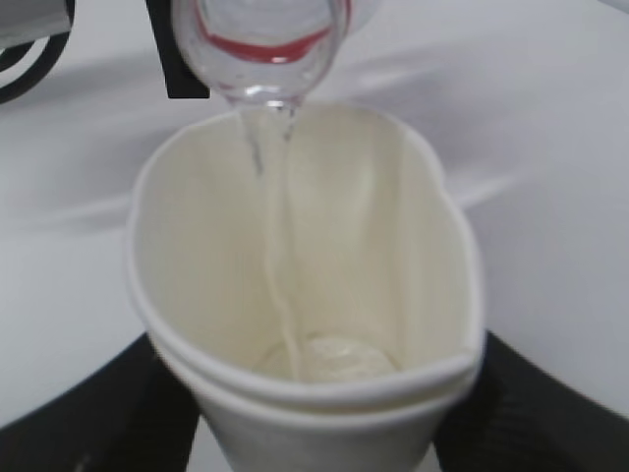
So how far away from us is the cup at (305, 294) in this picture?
16 cm
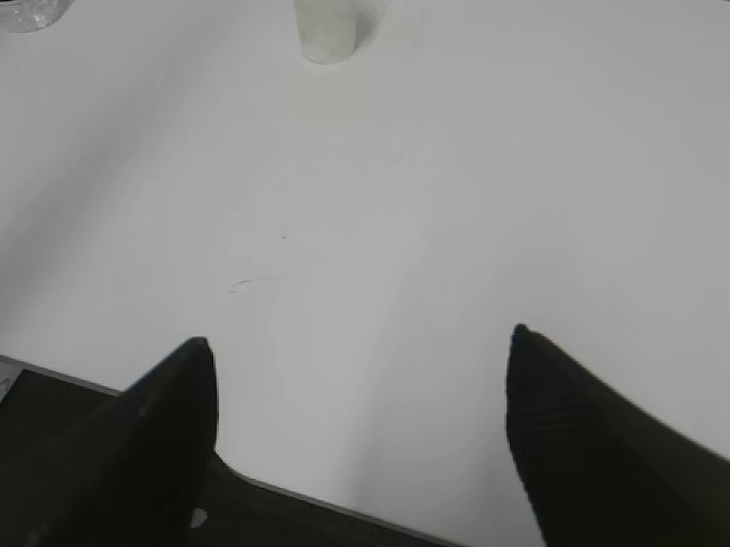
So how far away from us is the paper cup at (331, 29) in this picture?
50 cm
